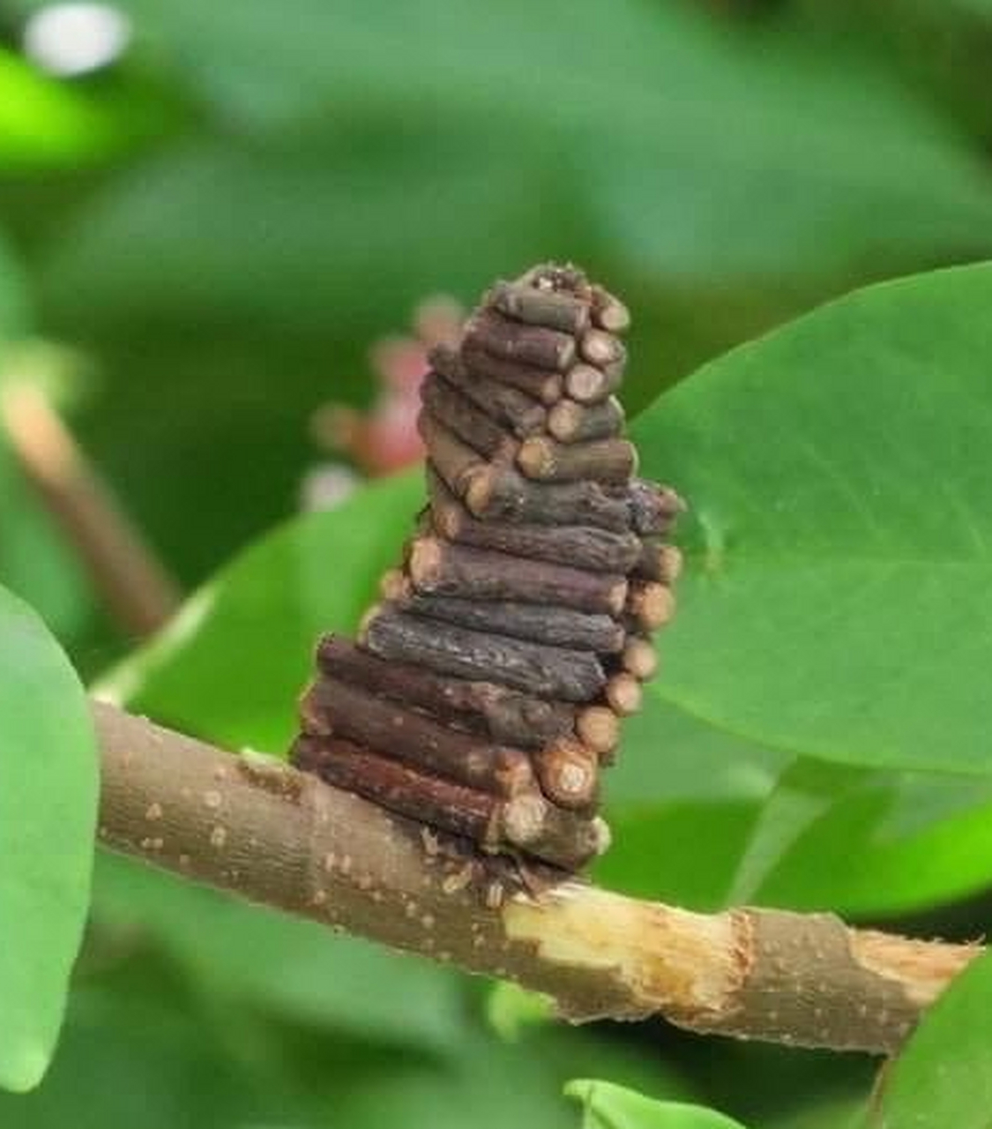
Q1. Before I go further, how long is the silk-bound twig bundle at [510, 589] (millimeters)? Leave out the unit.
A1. 21

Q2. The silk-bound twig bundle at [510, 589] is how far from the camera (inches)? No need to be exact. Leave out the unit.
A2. 6

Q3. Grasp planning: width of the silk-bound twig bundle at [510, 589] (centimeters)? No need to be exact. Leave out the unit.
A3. 1

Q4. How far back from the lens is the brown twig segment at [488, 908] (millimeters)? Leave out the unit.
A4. 157

